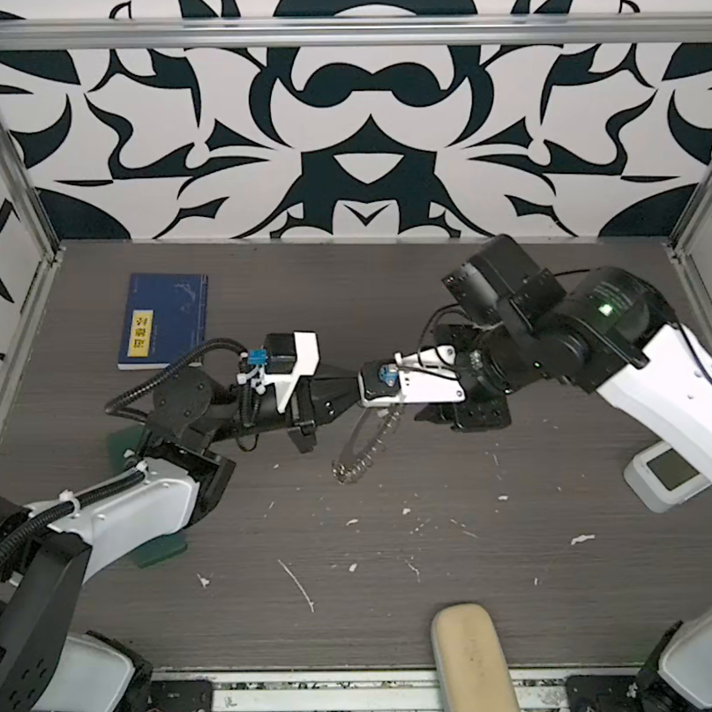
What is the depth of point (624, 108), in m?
1.069
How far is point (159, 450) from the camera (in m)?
0.671
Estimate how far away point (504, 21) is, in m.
0.966
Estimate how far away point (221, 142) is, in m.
1.104
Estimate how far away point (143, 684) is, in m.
0.664
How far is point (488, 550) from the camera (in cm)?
88.0
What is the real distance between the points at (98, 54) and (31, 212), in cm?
33.2
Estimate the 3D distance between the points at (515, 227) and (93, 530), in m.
0.959
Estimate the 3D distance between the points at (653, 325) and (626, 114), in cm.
73.2
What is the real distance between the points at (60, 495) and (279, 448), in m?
0.482
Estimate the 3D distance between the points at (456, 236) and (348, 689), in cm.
79.5
